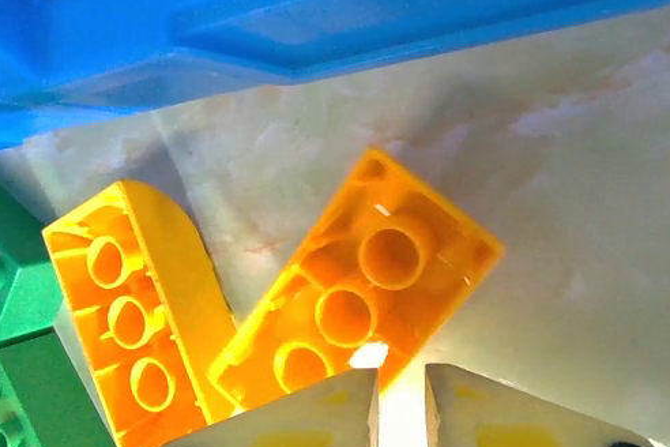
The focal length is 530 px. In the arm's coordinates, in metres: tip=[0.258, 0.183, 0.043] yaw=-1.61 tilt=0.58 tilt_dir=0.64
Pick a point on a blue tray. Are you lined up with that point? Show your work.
Blue tray: pixel (86, 19)
Going straight down, the gripper lands at: (453, 341)
Offset right in the picture ~ -0.043 m
Offset up in the picture ~ 0.064 m
Picture right, in the arm's axes = (cos(yaw), sin(yaw)) = (cos(-1.61), sin(-1.61)) = (-0.039, -0.999)
Picture up, in the arm's axes = (-sin(yaw), cos(yaw)) = (0.999, -0.039)
Move = offset right * picture right + offset up * picture up = -0.043 * (-0.039, -0.999) + 0.064 * (0.999, -0.039) = (0.066, 0.040) m
Target = tip + move = (0.258, 0.183) + (0.066, 0.040) = (0.324, 0.223) m
Length of the move = sqrt(0.066**2 + 0.040**2) = 0.077 m
Lined up (within 0.02 m)? 0.077 >= 0.02, so no
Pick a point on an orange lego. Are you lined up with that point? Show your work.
Orange lego: pixel (392, 258)
Going straight down, the gripper lands at: (453, 341)
Offset right in the picture ~ -0.006 m
Offset up in the picture ~ 0.022 m
Picture right, in the arm's axes = (cos(yaw), sin(yaw)) = (cos(-1.61), sin(-1.61)) = (-0.039, -0.999)
Picture up, in the arm's axes = (-sin(yaw), cos(yaw)) = (0.999, -0.039)
Move = offset right * picture right + offset up * picture up = -0.006 * (-0.039, -0.999) + 0.022 * (0.999, -0.039) = (0.022, 0.005) m
Target = tip + move = (0.258, 0.183) + (0.022, 0.005) = (0.280, 0.188) m
Length of the move = sqrt(0.022**2 + 0.005**2) = 0.023 m
Lined up (within 0.02 m)? 0.023 >= 0.02, so no
